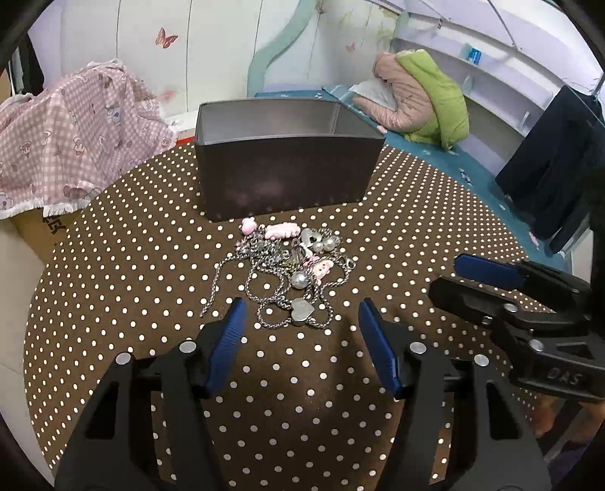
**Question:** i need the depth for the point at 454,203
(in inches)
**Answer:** The camera is 9.7 in from the point at 454,203.

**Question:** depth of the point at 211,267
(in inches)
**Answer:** Close to 5.8 in.

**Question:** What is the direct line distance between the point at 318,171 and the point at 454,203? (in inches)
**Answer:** About 7.7 in apart.

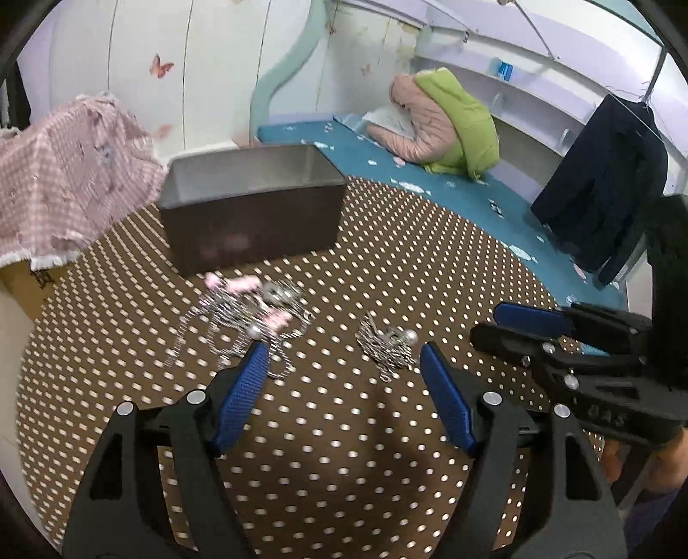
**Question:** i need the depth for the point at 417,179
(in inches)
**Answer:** The camera is 42.4 in from the point at 417,179.

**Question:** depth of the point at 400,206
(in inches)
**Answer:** Close to 12.4 in.

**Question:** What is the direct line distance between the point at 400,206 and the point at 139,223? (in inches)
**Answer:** About 12.2 in apart.

